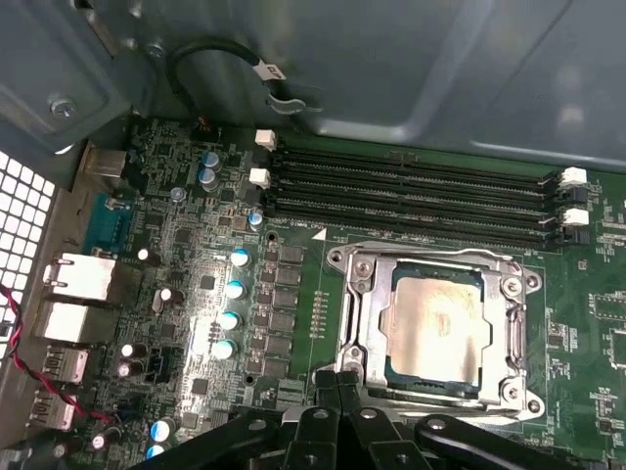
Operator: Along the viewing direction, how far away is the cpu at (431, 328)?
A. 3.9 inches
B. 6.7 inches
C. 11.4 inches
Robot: B
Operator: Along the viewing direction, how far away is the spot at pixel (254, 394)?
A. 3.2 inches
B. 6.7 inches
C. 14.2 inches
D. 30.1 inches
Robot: B
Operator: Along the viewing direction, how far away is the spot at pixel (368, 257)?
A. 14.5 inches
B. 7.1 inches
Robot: B
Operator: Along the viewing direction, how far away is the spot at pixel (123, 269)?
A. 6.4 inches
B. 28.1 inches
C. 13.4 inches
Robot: A
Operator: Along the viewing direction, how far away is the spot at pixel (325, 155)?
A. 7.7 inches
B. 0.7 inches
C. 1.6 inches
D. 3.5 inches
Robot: A
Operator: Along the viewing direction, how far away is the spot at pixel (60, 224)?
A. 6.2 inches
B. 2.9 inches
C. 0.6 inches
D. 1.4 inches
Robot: A
